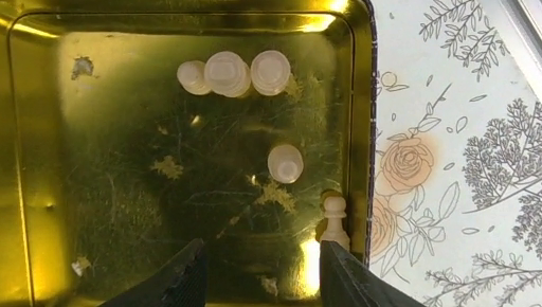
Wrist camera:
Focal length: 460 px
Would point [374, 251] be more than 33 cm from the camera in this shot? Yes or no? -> no
